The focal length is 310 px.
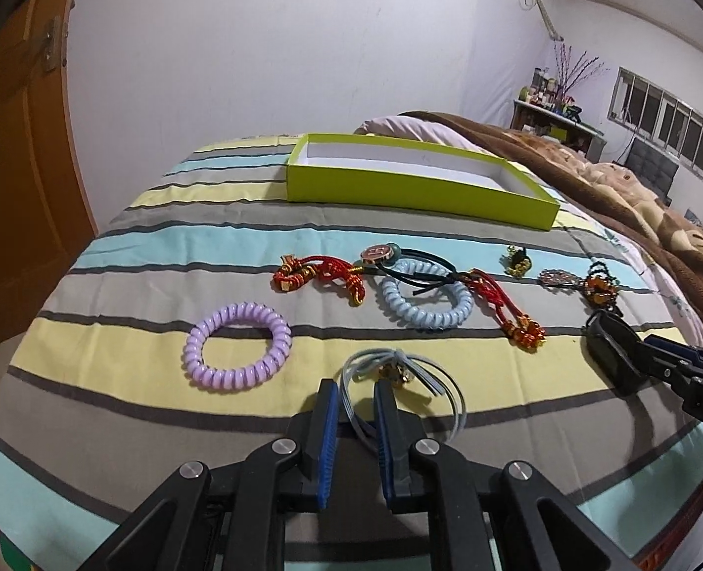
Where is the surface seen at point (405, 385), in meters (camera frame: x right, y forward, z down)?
(0.025, 0.132, 0.046)

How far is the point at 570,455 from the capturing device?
0.327 feet

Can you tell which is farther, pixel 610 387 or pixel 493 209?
pixel 493 209

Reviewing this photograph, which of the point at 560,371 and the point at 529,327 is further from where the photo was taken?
the point at 529,327

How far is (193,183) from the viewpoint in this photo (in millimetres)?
298

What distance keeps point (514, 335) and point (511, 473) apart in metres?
0.114

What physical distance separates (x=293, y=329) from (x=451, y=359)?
8.2 centimetres

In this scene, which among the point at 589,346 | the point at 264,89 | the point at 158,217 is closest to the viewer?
the point at 589,346

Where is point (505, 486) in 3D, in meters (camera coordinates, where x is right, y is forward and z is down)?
(0.039, 0.057, 0.050)

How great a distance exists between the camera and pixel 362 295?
6.77 inches

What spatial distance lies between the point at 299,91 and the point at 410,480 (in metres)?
1.435

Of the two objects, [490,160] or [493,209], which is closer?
[493,209]

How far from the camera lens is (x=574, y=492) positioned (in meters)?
0.084

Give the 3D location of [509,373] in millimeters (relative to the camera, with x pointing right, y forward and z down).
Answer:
(83, 139, 45)

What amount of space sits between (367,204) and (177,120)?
113.8 centimetres

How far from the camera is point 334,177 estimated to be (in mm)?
249

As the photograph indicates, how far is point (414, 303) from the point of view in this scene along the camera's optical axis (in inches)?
6.88

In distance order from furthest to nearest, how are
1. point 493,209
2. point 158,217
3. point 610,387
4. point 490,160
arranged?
point 490,160
point 493,209
point 158,217
point 610,387

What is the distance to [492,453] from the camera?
10.5 centimetres

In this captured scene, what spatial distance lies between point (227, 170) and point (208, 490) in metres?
0.352

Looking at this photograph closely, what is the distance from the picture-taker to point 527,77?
1.776 metres

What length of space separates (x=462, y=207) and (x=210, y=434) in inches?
10.53

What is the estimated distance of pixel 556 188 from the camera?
608 millimetres
